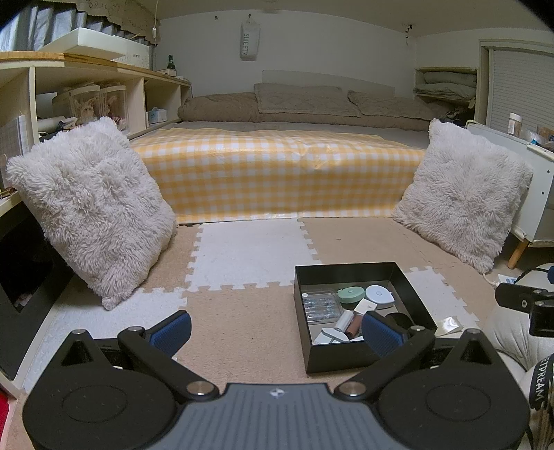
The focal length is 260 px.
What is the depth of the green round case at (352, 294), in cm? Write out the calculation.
Actual size ≈ 4.9 cm
Endpoints: (338, 297), (365, 292)
Size in pixels = √((365 − 338)² + (297 − 292)²) = 27 px
Distance = focal length × actual size ÷ size in pixels = 260 × 4.9 ÷ 27 = 47.2 cm
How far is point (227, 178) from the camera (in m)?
0.660
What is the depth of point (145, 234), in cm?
50.1
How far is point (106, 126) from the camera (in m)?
0.470
